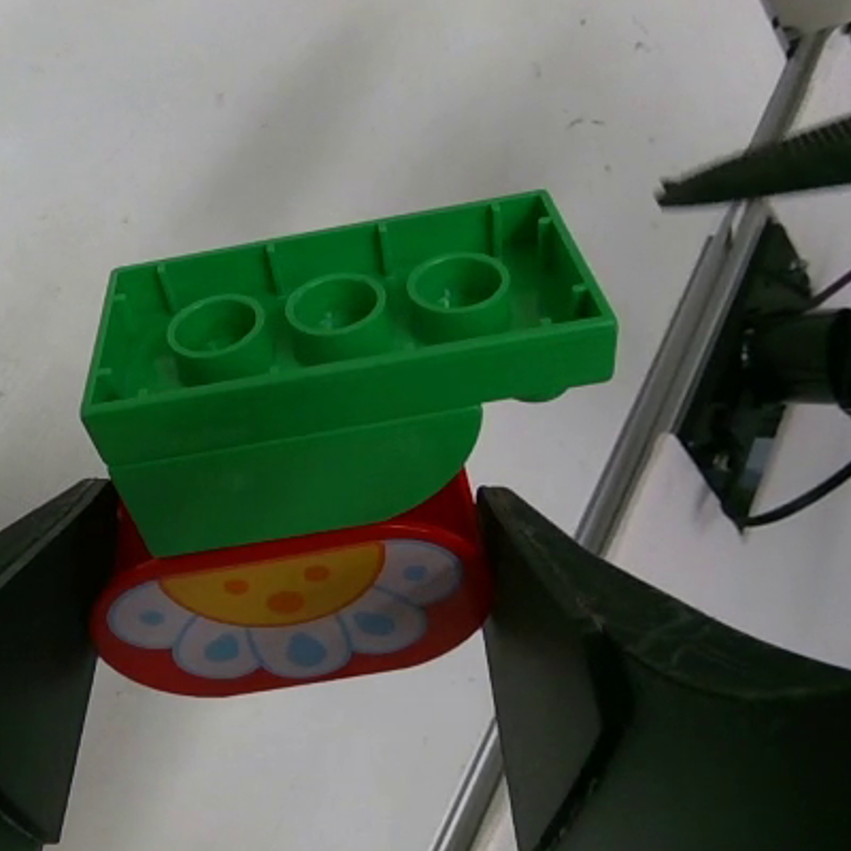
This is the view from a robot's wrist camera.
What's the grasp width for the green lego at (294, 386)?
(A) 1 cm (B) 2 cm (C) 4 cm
(C)
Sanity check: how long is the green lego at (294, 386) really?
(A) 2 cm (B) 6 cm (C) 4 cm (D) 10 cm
(B)
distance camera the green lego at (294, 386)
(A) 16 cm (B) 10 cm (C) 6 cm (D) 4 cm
(B)
